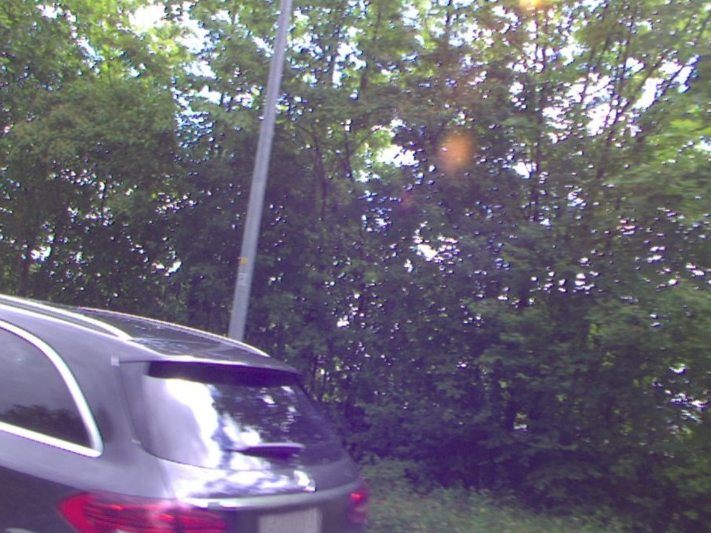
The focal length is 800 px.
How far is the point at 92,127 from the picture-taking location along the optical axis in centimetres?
933

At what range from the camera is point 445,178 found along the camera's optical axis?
28.7 ft

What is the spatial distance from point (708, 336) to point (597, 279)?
1151 millimetres

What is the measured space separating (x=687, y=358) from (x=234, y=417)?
4.10m

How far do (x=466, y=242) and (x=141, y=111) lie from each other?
12.0ft

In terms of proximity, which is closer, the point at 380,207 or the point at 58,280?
the point at 380,207

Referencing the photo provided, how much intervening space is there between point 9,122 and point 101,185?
2.53m

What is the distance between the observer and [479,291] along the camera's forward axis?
289 inches

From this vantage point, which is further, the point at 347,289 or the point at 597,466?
the point at 347,289

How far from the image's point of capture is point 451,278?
7.71m

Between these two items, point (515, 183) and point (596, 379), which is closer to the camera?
point (596, 379)

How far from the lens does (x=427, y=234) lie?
798cm

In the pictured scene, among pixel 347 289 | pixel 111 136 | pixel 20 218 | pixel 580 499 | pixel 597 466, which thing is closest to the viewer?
pixel 580 499

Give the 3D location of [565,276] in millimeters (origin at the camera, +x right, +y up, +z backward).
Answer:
(1817, -89, -6991)

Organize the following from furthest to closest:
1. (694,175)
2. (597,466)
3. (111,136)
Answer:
(111,136), (597,466), (694,175)

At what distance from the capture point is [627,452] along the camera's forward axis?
7620 mm

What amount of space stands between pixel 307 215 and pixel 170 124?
1682 mm

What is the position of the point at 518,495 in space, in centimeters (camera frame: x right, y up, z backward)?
(163, -221, -789)

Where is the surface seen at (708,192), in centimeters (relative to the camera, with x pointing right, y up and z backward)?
(276, 55, -637)

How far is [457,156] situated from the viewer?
8410 mm

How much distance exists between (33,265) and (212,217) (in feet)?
15.7

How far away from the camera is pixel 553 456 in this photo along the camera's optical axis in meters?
7.11

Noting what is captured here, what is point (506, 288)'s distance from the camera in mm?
7270
